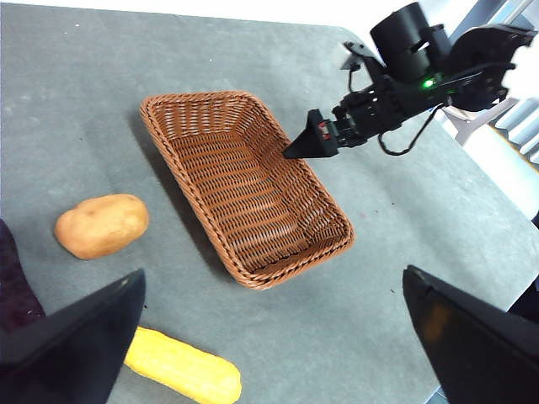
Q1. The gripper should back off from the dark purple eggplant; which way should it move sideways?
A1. right

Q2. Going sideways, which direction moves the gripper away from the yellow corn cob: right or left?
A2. right

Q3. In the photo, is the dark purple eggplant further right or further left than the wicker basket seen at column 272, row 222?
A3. left

